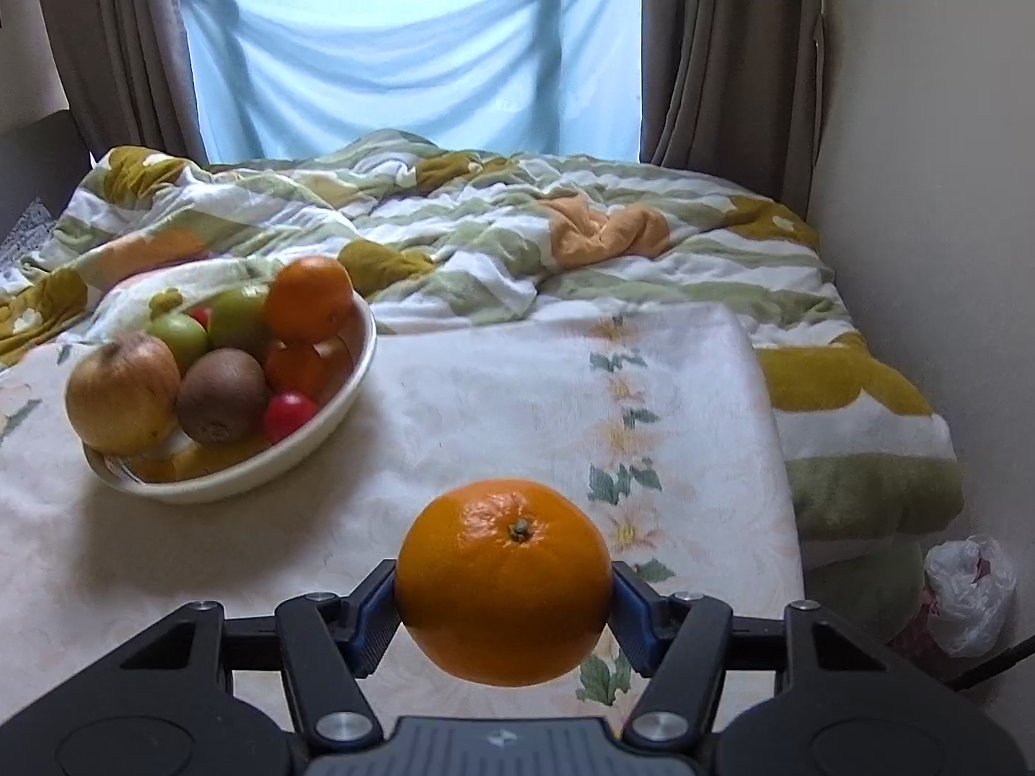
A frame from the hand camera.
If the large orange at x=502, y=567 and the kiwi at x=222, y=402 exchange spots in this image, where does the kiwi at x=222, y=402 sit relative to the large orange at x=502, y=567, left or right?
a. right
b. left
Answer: a
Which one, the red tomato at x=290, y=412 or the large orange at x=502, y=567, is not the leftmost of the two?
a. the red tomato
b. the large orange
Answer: b
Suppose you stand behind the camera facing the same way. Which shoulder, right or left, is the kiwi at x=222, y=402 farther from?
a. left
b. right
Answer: b
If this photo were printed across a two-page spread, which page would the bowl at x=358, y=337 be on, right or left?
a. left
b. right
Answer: a
